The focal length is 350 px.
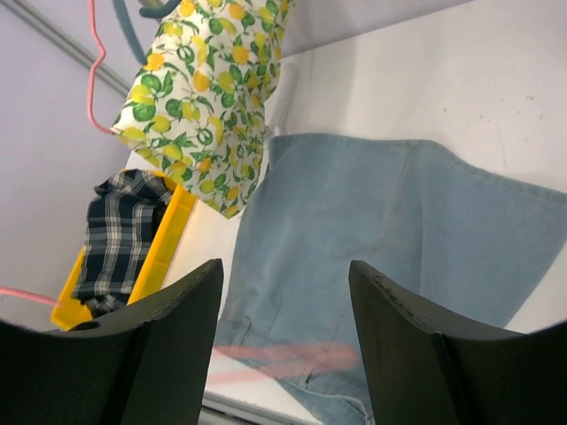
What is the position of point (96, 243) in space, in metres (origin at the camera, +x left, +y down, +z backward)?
(0.408, 0.070, -0.778)

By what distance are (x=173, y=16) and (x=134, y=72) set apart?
0.641 meters

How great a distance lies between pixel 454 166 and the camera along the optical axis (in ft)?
1.648

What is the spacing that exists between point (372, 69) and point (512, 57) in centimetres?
22.2

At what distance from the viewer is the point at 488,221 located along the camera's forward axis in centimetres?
45.3

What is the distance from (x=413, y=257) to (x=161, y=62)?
393 millimetres

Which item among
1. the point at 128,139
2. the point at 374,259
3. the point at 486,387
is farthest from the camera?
the point at 374,259

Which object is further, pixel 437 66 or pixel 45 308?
pixel 45 308

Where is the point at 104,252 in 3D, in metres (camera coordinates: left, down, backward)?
(0.381, 0.090, -0.762)

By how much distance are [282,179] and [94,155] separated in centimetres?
59.2

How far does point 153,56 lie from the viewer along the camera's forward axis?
36.4 centimetres

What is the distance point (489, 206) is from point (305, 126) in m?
0.351

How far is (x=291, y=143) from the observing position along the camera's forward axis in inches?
26.20

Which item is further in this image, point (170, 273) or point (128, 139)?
point (170, 273)

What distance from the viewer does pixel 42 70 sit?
0.837 metres

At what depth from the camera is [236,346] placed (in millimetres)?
559

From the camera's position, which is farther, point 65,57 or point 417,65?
point 65,57

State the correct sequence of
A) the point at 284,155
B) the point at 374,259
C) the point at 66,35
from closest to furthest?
the point at 374,259 < the point at 284,155 < the point at 66,35

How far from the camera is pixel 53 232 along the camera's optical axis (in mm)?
852

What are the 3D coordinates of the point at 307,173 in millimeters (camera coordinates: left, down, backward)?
(-47, -68, -621)

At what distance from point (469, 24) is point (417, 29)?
0.087 meters

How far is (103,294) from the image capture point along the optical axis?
744 mm

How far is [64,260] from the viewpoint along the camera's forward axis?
87.2 centimetres
